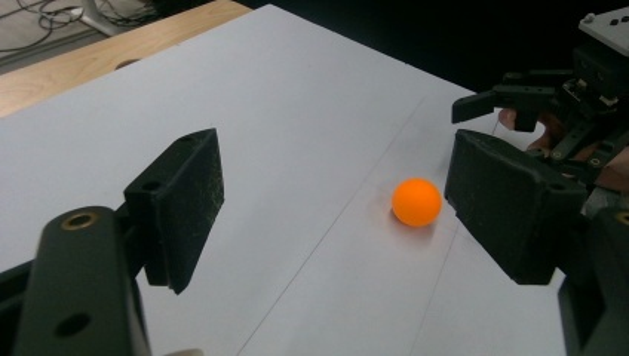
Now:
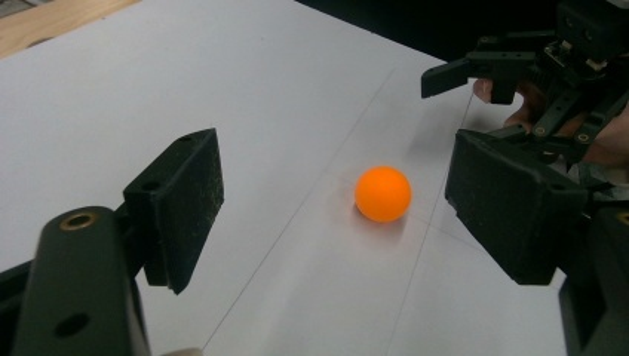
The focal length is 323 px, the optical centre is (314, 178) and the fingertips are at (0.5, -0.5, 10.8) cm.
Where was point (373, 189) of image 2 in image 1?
[407, 198]
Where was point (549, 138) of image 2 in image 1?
[565, 161]
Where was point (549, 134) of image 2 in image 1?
[565, 158]
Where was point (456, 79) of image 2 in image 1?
[483, 108]
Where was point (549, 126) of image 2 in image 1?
[566, 151]
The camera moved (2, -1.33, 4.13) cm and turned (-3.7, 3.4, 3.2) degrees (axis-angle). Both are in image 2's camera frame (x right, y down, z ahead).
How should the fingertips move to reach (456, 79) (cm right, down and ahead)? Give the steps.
Same point in image 1: (483, 108)
Lens distortion: small
Corrected for the turn = (483, 108) rotated by (3.7, -3.4, -3.2) degrees = (457, 79)
Disparity in x = 457 − 456 = 1 px, too small to triangulate
Depth by eye ≈ 27.1 cm
Right of the camera = (x − centre x) × depth ÷ focal length = (456 − 314) × 27.1 ÷ 323 = 11.9 cm
Down from the camera = (y − centre y) × depth ÷ focal length = (79 − 178) × 27.1 ÷ 323 = -8.3 cm
Offset = (right, down, depth) − fingertips = (11.9, -8.3, 27.1) − (0.5, -0.5, 10.8) = (11.4, -7.8, 16.3) cm
Is that point where the fingertips would close? no
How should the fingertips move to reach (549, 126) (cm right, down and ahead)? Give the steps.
Same point in image 1: (566, 151)
Lens distortion: small
Corrected for the turn = (566, 151) rotated by (3.7, -3.4, -3.2) degrees = (536, 118)
Disparity in x = 536 − 549 = -13 px
Pixels from centre = 536 − 314 = 222 px
Depth = (focal length × move right − pixels from centre × move ahead) ÷ disparity = (323 × 2 − 222 × 4.13) ÷ (-13) = (646 − 916.86) ÷ (-13) = -270.86 ÷ (-13) = 20.8 cm
Right of the camera ≈ 15.3 cm
Down from the camera ≈ -3.4 cm
Offset = (right, down, depth) − fingertips = (15.3, -3.4, 20.8) − (0.5, -0.5, 10.8) = (14.8, -2.9, 10.0) cm
Is that point where the fingertips would close? no
